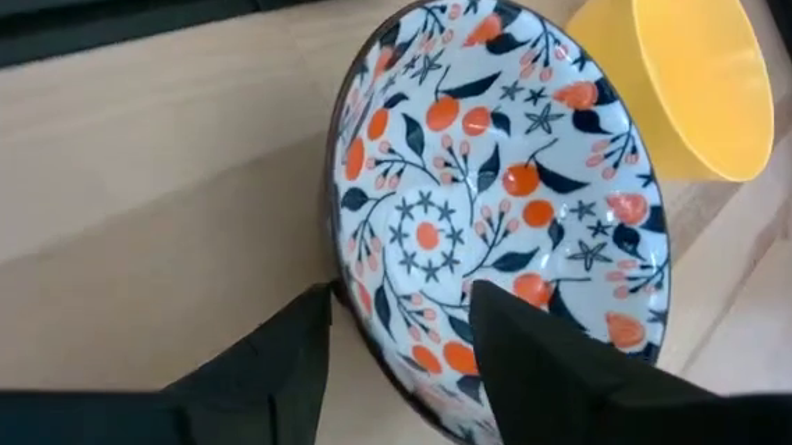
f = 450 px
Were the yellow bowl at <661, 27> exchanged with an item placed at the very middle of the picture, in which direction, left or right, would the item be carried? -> right
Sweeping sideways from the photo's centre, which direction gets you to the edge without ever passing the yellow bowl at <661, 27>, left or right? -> left
